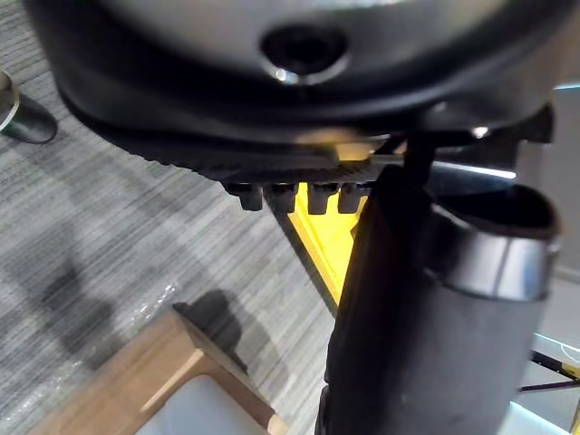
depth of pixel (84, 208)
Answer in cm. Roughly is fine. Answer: About 57 cm from the camera.
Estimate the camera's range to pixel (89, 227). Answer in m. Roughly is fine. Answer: Estimated at 0.58 m.
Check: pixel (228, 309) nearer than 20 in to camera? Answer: no
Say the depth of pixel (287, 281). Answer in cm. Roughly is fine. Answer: Somewhere near 100 cm.
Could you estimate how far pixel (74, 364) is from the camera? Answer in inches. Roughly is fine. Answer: Depth: 25 in.
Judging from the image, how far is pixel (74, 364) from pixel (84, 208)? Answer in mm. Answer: ~368 mm
